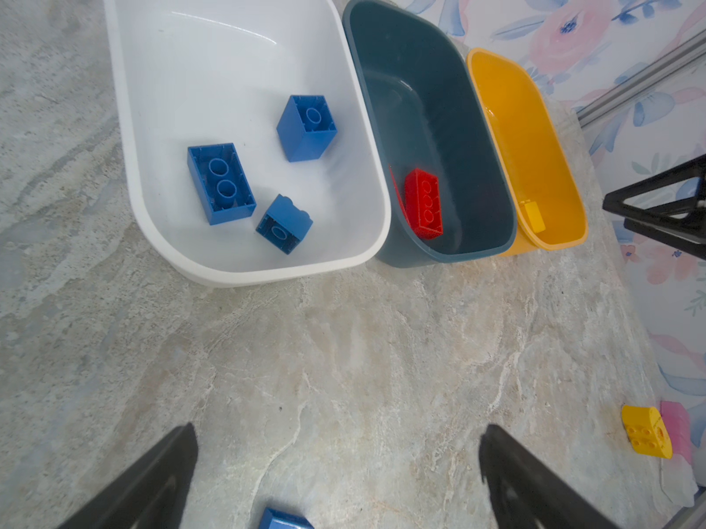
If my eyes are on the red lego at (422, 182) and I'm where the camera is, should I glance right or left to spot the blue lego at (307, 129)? left
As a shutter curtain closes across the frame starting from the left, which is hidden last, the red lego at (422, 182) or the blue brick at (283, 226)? the red lego
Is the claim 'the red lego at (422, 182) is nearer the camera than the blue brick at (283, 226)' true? no
